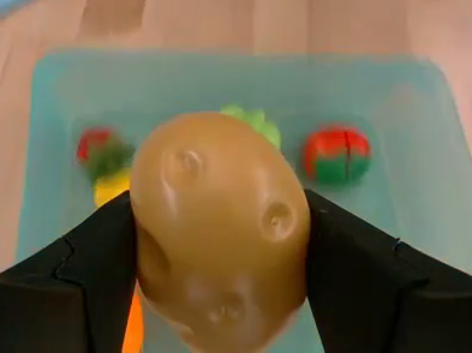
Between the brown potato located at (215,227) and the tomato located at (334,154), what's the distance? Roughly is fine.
7 in
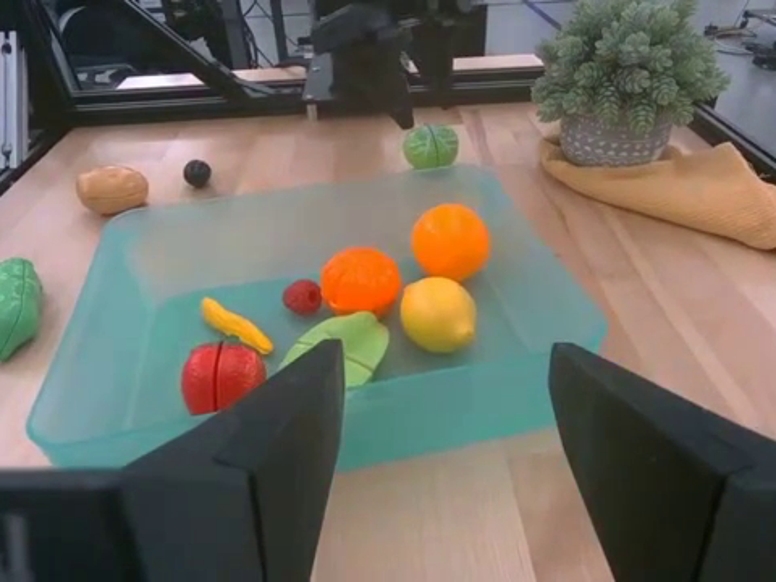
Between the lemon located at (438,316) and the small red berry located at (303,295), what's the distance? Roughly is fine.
4 in
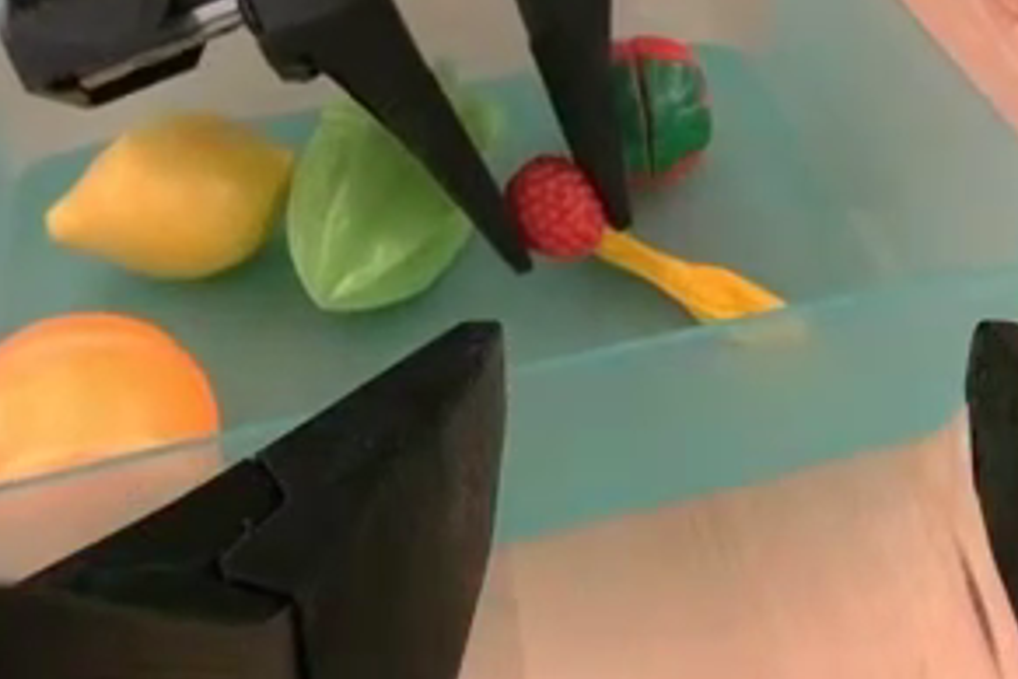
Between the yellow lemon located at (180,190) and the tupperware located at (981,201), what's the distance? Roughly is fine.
8 in
